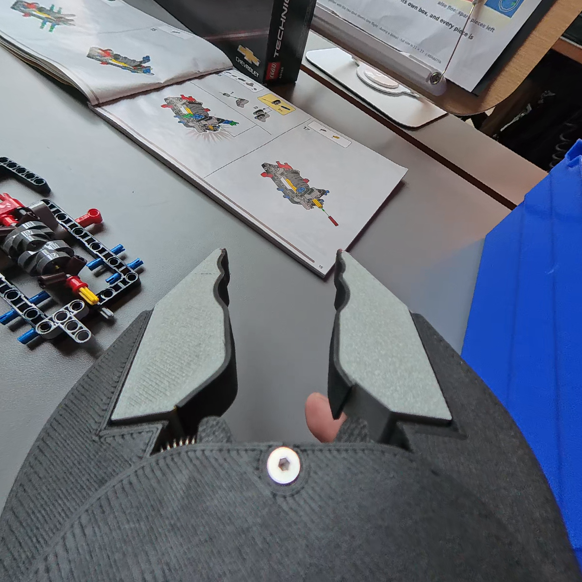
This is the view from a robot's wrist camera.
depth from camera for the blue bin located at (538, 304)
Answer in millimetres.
159 millimetres
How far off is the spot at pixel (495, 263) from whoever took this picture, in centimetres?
24.1 centimetres
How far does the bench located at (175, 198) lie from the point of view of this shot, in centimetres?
21.6 centimetres
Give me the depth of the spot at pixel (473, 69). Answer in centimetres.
29.6 centimetres
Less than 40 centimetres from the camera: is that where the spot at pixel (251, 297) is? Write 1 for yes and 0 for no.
1
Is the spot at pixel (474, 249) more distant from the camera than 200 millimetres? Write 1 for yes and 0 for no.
1
